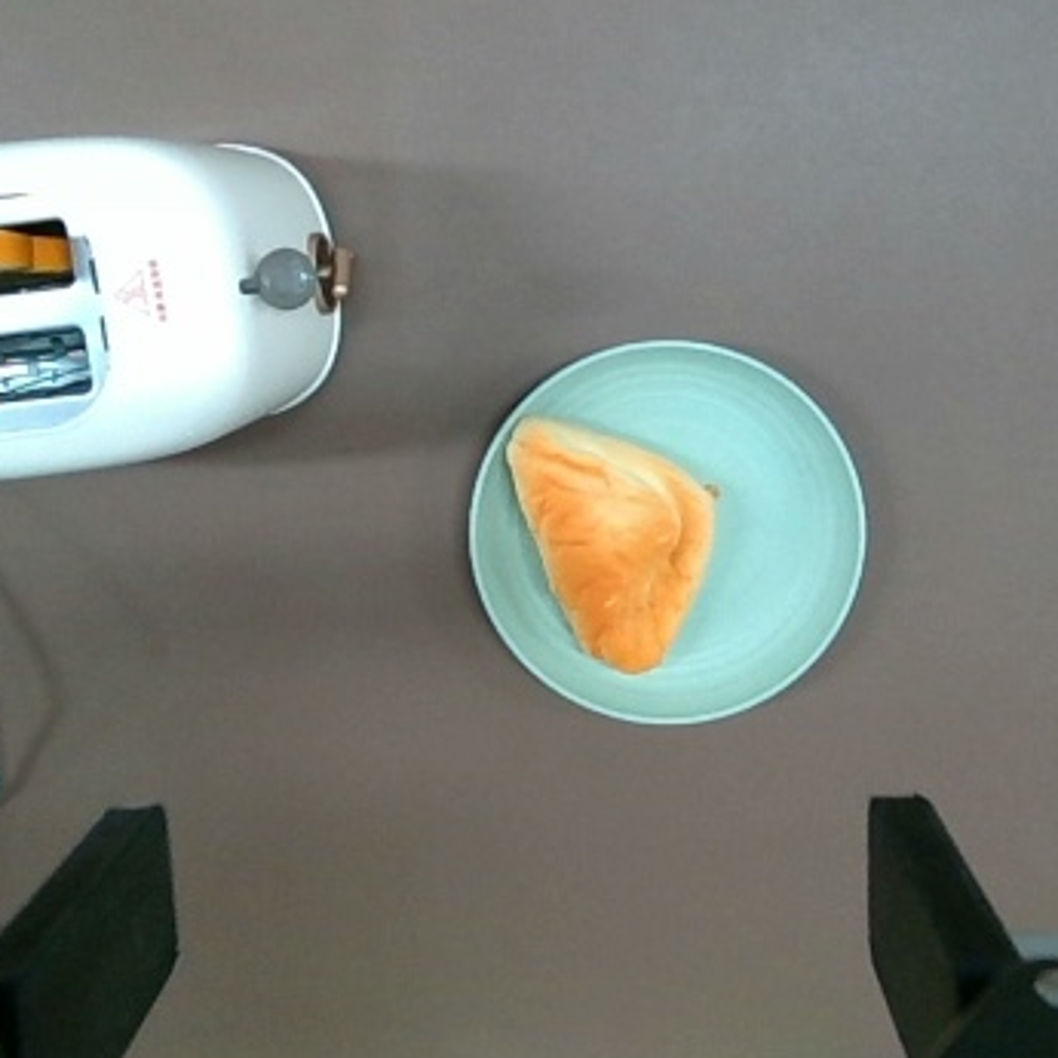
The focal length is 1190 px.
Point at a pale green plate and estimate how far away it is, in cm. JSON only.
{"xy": [709, 409], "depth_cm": 60.0}
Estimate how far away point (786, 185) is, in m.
0.591
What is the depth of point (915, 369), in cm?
60.1
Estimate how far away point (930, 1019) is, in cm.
11.0
